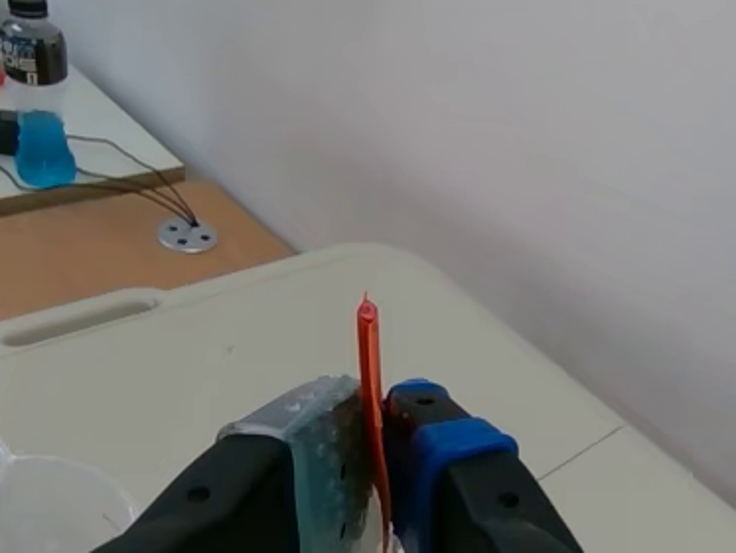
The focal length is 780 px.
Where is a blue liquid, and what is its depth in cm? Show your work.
Location: (42, 162)
Edge pixels: (46, 111), (46, 186)
Apparent size = 186 - 111 = 75 px
Physical size ~ 9.0 cm
Depth = focal length * physical size / apparent size = 780 * 9.0 / 75 = 93.6 cm
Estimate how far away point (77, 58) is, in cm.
122.0
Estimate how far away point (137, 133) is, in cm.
110.7
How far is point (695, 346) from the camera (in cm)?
65.3
